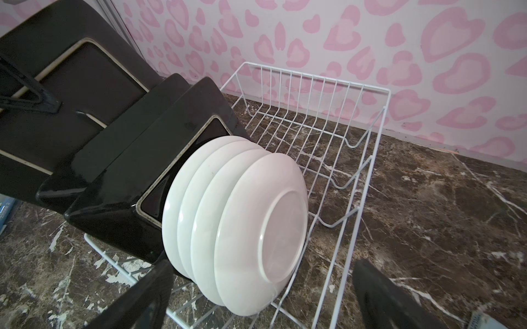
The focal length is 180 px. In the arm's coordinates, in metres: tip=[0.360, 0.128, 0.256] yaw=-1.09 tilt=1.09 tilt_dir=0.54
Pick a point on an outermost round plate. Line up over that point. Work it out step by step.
Outermost round plate: at (260, 237)
Going straight down, the gripper lands at: (275, 291)
Error right in the image ≈ -0.010 m
Error up in the image ≈ 0.044 m
Image right, in the arm's axes = (cos(yaw), sin(yaw)) = (cos(-1.09), sin(-1.09)) = (0.462, -0.887)
Image up, in the arm's axes = (-sin(yaw), cos(yaw)) = (0.887, 0.462)
Move = error right * image right + error up * image up = -0.010 * (0.462, -0.887) + 0.044 * (0.887, 0.462) = (0.034, 0.029) m
Target = tip + move = (0.360, 0.128) + (0.034, 0.029) = (0.394, 0.157) m
Length of the move = sqrt(0.034^2 + 0.029^2) = 0.045 m
Lined up to begin with (within 0.02 m)? 0.045 >= 0.02, so no
